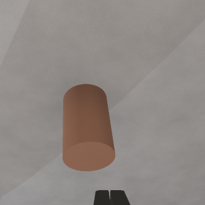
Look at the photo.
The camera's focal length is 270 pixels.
end effector tip to the cylinder distance: 8.5 centimeters
